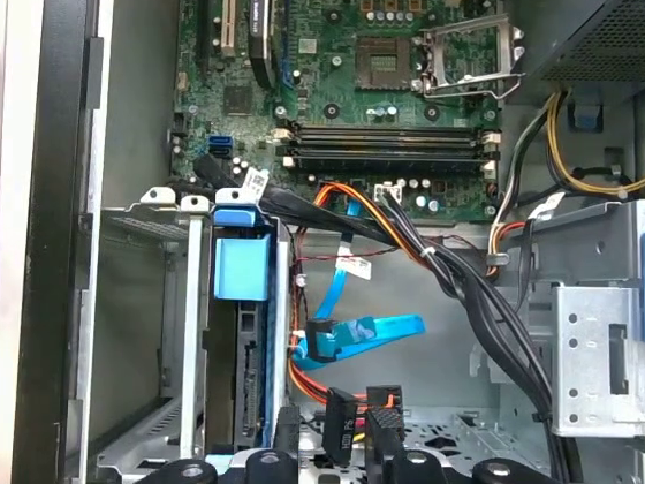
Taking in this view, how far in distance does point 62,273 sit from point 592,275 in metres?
0.24

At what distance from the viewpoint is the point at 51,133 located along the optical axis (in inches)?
7.13

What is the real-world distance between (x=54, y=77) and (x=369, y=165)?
200 mm

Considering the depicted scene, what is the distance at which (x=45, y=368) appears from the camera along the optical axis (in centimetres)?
17.3

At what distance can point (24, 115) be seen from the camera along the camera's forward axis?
367mm

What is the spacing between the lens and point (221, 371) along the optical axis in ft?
0.64

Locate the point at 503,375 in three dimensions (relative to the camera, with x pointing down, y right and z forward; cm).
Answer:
(8.3, 11.3, 28.7)

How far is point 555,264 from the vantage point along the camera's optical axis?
26.1cm

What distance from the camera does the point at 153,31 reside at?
0.955 feet

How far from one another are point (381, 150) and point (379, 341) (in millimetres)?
160

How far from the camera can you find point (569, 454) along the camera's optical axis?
0.666 ft

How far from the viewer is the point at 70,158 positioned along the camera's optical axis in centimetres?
18.0

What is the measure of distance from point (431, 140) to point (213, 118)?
0.534 feet

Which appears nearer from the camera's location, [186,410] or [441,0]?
[186,410]

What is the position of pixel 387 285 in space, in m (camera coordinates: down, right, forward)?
(0.034, 0.050, 0.355)

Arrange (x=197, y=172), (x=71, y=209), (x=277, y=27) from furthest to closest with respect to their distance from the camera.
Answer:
(x=197, y=172), (x=277, y=27), (x=71, y=209)

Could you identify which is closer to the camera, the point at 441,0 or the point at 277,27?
the point at 277,27

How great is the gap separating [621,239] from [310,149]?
20.4cm

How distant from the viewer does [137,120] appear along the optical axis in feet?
0.86

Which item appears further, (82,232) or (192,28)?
(192,28)

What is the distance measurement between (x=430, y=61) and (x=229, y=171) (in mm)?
170

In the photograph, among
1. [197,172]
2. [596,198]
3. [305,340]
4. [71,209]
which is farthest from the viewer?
[596,198]

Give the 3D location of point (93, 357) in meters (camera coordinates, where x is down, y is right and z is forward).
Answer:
(0.059, -0.116, 0.226)
